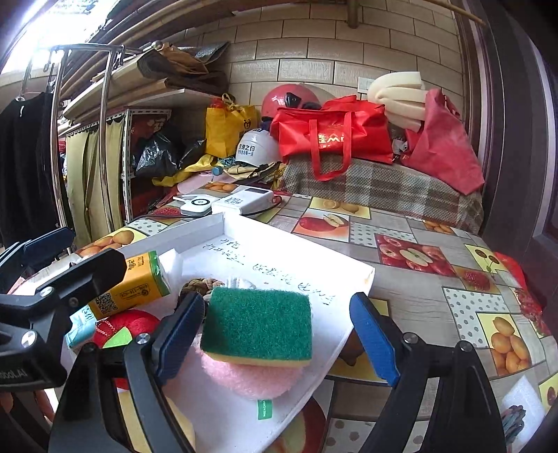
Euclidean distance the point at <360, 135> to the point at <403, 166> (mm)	196
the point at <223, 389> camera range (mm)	128
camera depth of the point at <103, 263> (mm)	75
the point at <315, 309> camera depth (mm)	217
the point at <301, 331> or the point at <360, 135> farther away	point at <360, 135>
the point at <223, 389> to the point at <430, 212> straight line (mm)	707
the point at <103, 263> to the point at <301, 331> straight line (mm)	103
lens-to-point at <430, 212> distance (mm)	556
